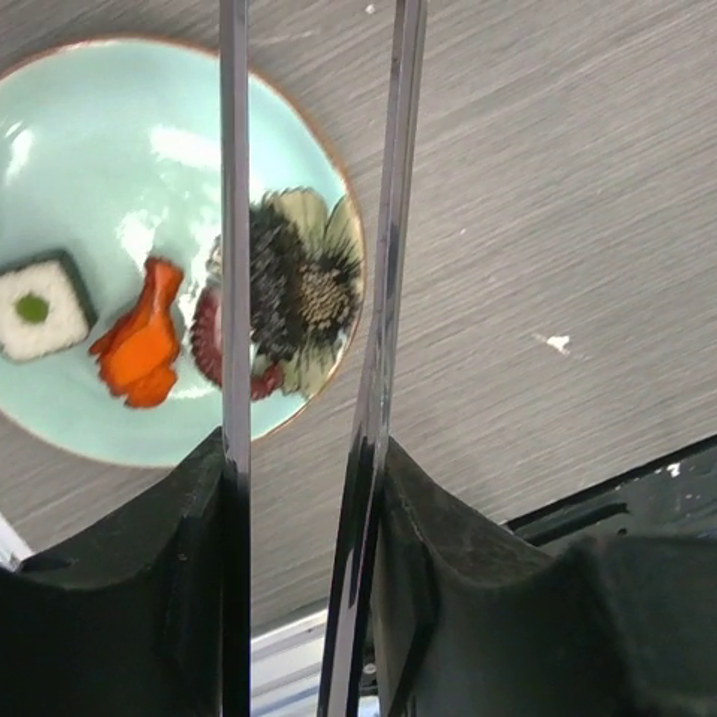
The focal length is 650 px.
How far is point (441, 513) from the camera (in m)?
0.093
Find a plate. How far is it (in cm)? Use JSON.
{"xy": [75, 171], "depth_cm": 28.3}
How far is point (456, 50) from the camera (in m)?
0.282
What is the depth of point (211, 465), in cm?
11.6
